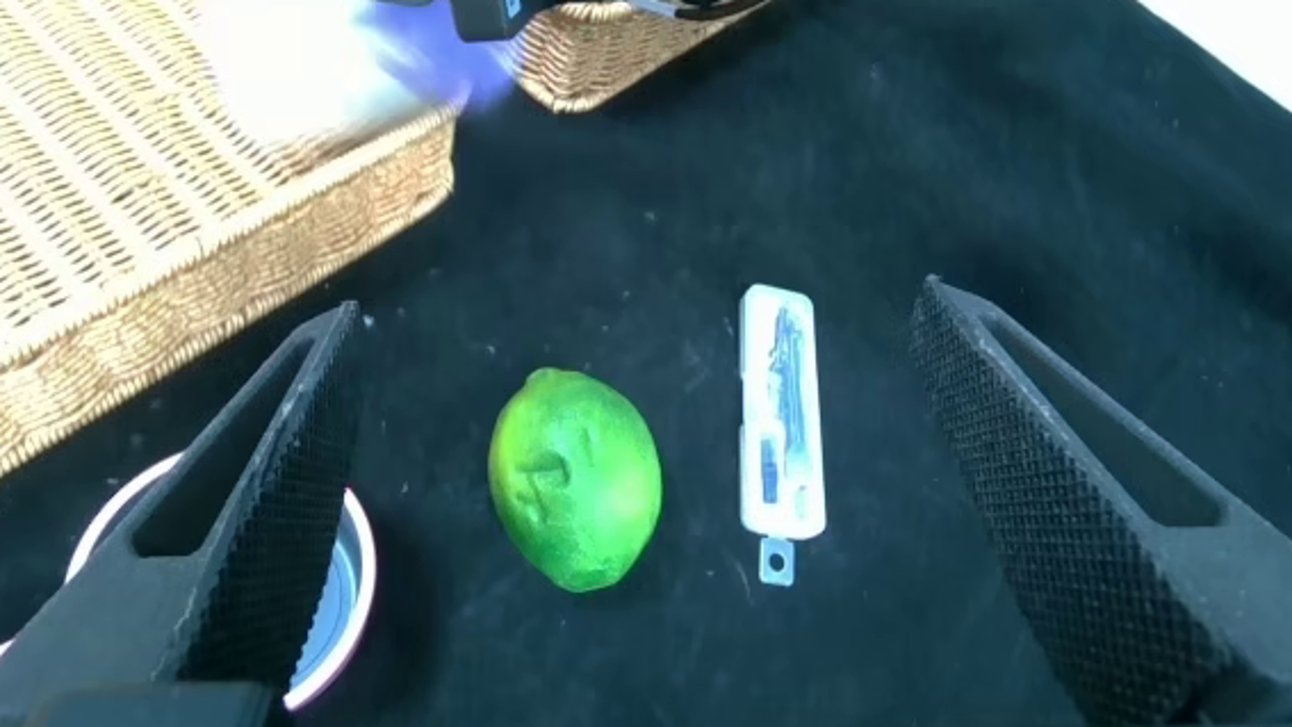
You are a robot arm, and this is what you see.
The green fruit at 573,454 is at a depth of 0.262 metres.
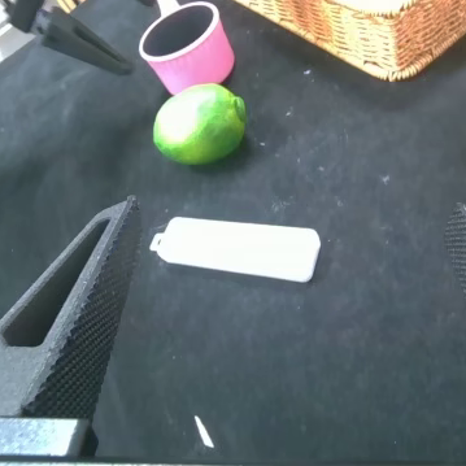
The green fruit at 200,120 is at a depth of 0.337 metres.
